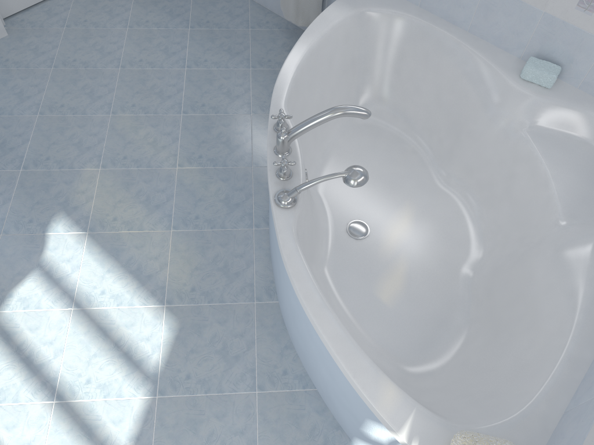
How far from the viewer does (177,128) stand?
2.41 m

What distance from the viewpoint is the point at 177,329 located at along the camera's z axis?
1859 mm

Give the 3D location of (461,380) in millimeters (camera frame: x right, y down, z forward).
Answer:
(537, 517, 1681)

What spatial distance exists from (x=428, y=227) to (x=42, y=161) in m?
1.70

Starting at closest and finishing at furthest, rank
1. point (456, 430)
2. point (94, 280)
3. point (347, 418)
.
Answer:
point (456, 430) < point (347, 418) < point (94, 280)

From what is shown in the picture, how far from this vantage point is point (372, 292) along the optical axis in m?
1.96

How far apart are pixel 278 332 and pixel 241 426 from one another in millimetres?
346

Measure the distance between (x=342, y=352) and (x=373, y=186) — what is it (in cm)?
103

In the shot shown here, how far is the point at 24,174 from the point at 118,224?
510mm

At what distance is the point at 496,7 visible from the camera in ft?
6.75

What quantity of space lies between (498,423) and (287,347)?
2.52 feet

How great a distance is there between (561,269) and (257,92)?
1615mm

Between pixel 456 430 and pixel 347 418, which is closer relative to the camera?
pixel 456 430

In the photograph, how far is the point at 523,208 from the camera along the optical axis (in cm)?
197

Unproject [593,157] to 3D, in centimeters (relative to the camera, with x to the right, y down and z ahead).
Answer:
(113, -25, 195)

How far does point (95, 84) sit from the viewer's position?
2.55m

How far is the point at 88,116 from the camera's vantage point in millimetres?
2426

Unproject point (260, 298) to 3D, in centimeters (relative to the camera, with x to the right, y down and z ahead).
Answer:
(-14, 29, 195)

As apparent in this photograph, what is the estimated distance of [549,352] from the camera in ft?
4.78

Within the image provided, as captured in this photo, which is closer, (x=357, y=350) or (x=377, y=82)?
(x=357, y=350)

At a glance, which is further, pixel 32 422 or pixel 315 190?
pixel 315 190

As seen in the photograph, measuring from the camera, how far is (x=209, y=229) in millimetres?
2107

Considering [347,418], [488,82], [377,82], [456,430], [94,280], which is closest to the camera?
[456,430]
